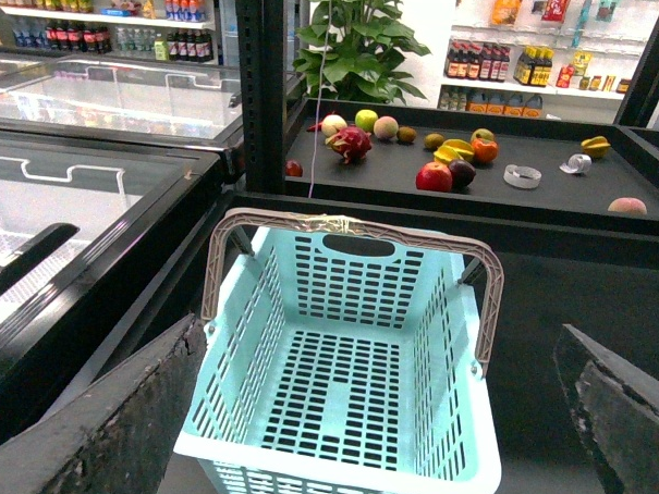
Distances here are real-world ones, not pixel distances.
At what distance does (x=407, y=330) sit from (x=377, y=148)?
2.943 ft

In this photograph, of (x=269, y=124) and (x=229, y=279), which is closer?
(x=229, y=279)

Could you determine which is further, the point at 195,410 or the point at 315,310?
the point at 315,310

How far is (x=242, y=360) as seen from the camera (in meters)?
0.530

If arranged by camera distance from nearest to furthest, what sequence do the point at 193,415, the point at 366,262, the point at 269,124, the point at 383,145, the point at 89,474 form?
the point at 89,474 → the point at 193,415 → the point at 366,262 → the point at 269,124 → the point at 383,145

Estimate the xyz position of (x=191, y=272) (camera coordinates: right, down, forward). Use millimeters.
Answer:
(-245, 45, 772)

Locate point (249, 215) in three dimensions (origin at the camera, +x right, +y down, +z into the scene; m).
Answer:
(-0.079, -0.031, 0.434)

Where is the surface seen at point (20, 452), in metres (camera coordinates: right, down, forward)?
(-0.043, 0.029, 0.061)

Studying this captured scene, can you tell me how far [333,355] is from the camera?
0.687 meters

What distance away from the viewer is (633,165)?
4.819ft

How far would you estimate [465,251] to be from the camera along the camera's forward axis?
16.18 inches

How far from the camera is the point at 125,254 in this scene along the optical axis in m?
0.626

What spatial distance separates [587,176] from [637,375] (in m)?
1.536

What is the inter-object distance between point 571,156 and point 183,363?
1728 millimetres

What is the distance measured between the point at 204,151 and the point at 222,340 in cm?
60.7

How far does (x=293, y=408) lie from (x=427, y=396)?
185 millimetres

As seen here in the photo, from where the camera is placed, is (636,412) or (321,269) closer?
(636,412)

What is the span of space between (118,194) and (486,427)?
87.9 cm

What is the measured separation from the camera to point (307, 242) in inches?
26.51

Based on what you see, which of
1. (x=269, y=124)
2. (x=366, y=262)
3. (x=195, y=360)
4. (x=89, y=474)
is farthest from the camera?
(x=269, y=124)

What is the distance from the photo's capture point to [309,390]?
2.060ft

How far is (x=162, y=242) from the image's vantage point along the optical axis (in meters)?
0.733

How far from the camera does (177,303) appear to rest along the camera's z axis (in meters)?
0.717
